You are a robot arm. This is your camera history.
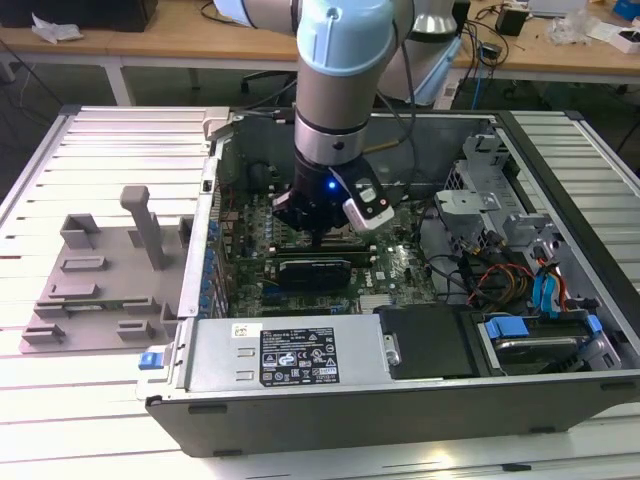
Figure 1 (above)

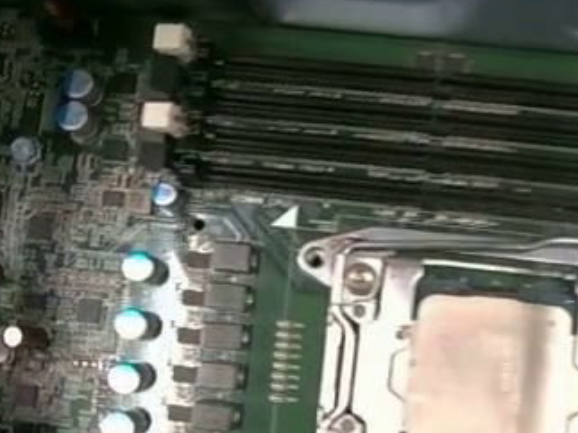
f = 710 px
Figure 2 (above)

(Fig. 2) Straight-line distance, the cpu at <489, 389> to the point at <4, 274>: thirteen centimetres.
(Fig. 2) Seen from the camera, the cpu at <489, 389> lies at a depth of seventeen centimetres.
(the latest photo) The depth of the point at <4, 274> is twenty centimetres.
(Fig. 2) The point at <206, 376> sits eighteen centimetres from the camera.
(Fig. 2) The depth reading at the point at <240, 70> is twenty centimetres.
